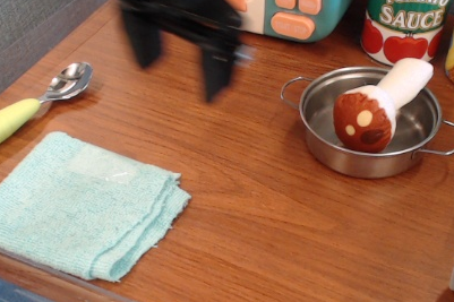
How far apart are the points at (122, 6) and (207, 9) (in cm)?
6.4
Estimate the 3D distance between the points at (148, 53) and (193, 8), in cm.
7.5
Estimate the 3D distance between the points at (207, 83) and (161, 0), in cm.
5.8
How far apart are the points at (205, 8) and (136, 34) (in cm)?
6.5
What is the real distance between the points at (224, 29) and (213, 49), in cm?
1.4
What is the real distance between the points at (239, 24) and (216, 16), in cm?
1.4
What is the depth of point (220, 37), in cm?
40.9
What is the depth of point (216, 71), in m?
0.422
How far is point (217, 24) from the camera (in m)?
0.413
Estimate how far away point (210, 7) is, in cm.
40.6
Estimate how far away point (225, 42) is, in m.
0.413
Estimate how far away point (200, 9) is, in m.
0.404
